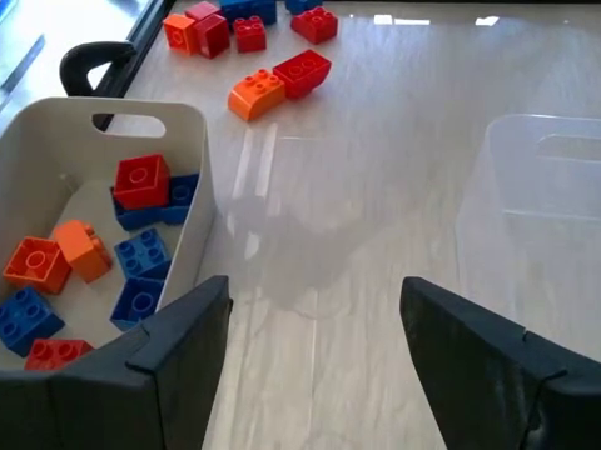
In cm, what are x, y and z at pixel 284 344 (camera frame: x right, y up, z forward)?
(-1.1, -7.7, 25.9)

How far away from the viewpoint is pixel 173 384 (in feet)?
0.213

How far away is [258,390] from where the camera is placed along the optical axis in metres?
0.242

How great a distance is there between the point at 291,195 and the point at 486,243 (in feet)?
0.488

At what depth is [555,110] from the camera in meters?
0.384

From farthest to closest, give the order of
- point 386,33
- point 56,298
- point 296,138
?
point 386,33 > point 296,138 > point 56,298

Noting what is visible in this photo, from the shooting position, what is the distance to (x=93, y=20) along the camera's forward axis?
7.095 feet

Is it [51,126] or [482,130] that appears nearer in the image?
[51,126]

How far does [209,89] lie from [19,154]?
19.6 centimetres

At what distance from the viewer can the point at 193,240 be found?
25.9 cm

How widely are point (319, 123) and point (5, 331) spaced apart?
0.963ft

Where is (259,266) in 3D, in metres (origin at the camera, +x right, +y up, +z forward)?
(-0.030, -0.030, 0.291)

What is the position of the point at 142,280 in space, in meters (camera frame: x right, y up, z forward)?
(-0.102, -0.036, 0.252)

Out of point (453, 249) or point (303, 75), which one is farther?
point (303, 75)

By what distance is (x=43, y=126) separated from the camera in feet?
0.918

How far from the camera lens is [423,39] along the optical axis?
17.71 inches

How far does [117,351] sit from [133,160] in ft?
0.812

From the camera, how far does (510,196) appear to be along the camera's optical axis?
1.017 feet

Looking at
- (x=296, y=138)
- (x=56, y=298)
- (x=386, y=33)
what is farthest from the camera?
(x=386, y=33)

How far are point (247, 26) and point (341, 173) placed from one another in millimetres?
212

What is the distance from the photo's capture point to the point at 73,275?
27.9 cm

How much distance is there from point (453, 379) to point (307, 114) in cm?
33.2
